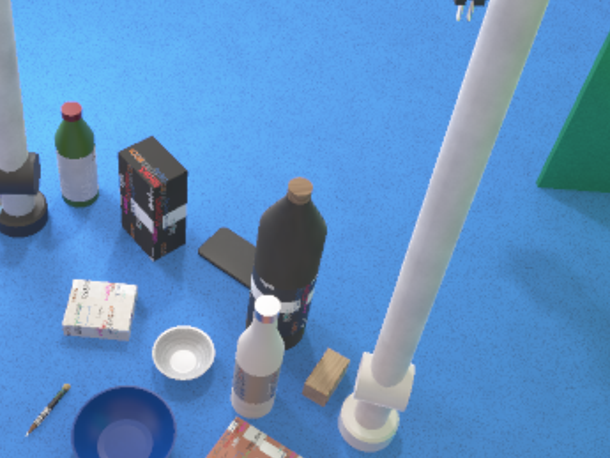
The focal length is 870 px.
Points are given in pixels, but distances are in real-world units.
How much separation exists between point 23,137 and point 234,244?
1.164 ft

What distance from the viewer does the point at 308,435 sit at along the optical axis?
1187mm

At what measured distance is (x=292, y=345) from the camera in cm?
126.7

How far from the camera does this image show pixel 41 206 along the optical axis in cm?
133.3

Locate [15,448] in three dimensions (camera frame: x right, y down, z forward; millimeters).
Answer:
(-374, 283, 1124)

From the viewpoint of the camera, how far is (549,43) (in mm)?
1813

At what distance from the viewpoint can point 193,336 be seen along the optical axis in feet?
4.080

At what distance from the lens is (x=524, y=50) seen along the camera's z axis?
74.6cm

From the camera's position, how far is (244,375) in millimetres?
1113

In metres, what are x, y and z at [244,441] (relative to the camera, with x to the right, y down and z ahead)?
(-0.079, 0.280, 1.154)

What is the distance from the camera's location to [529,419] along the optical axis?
124.6 centimetres

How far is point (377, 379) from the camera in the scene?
3.540 ft

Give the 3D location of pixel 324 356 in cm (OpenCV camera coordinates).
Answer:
(2.7, 17.9, 122.9)
